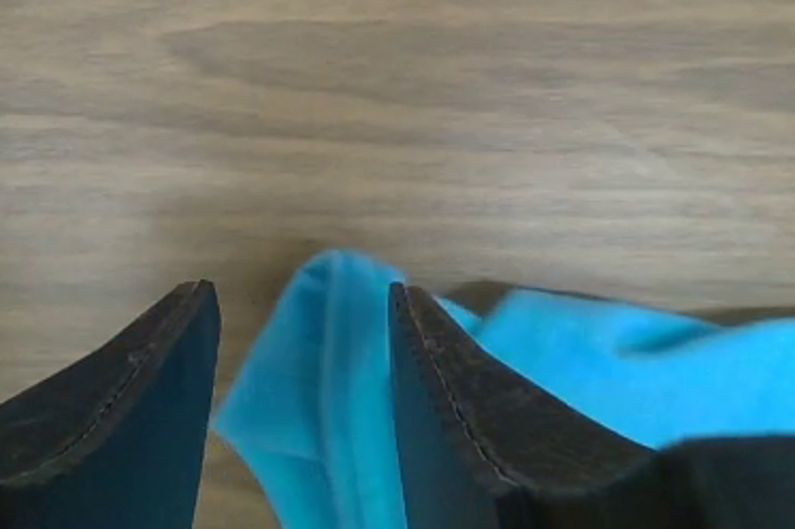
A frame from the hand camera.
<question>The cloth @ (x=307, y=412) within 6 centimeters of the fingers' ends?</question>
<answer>Yes.</answer>
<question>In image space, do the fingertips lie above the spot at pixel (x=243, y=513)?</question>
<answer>Yes.</answer>
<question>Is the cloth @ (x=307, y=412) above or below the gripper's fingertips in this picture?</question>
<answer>Below.</answer>
